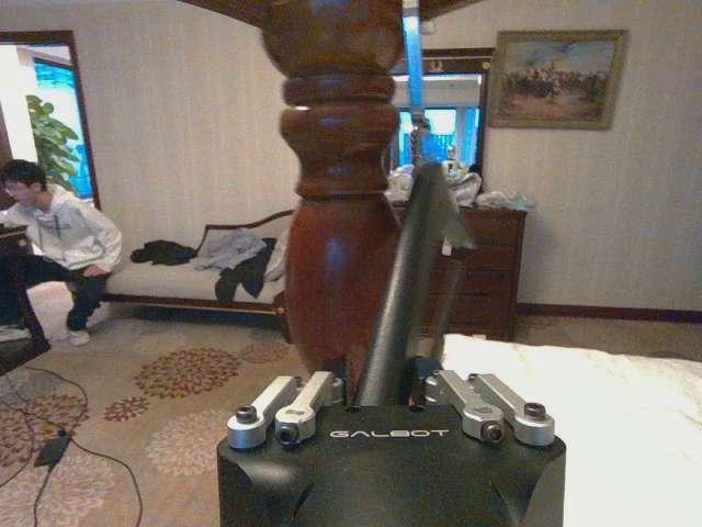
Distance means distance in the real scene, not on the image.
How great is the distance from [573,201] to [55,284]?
14.822ft

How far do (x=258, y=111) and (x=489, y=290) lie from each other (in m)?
2.142

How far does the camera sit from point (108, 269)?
9.609 feet

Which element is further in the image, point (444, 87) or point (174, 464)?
point (444, 87)

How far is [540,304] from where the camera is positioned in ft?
11.066

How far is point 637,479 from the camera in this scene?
885 millimetres

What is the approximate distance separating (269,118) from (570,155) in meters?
2.222

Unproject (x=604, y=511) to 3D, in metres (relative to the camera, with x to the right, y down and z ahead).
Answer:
(0.479, 0.455, 0.806)

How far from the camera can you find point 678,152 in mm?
2957

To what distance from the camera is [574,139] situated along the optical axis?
3.023 metres

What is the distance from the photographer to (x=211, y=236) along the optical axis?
137.54 inches

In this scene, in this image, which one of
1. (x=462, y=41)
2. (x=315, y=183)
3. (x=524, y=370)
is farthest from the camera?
(x=462, y=41)

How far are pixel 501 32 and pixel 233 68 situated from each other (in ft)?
6.321

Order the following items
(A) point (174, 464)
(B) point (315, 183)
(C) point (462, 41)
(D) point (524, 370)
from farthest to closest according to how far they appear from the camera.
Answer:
(C) point (462, 41)
(A) point (174, 464)
(D) point (524, 370)
(B) point (315, 183)

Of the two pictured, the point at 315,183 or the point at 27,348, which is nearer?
the point at 315,183

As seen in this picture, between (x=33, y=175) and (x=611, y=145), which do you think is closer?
(x=33, y=175)

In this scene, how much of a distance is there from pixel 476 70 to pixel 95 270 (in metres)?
2.900

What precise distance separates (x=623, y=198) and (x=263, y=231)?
2.667 meters

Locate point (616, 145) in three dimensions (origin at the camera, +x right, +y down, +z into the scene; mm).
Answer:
(1864, -872, 2996)

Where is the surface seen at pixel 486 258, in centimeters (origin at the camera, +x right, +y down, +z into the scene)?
(88.6, -7.4, 282.7)

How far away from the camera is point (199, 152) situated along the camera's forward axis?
3410mm

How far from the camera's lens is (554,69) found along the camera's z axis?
290.8 cm

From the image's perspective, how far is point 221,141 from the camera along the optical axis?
11.036 feet
